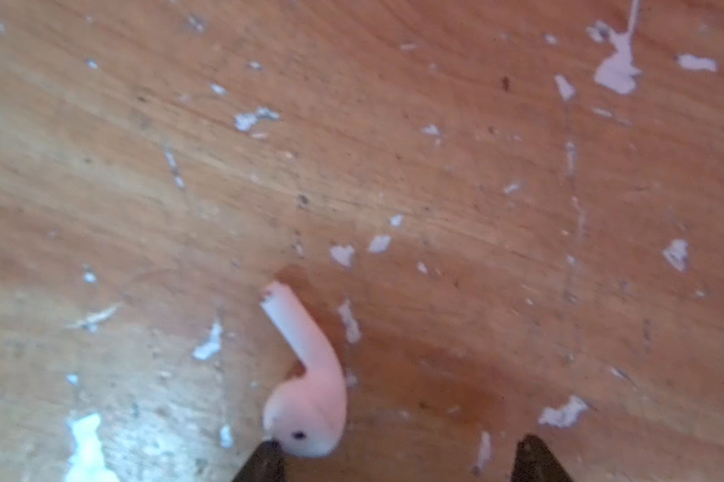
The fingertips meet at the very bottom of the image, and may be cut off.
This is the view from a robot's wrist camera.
(1) What movement along the gripper's own three axes takes its tips to the earbud at (x=309, y=402)?
Solution: Left by 0.7 inches, up by 0.3 inches, forward by 0.3 inches
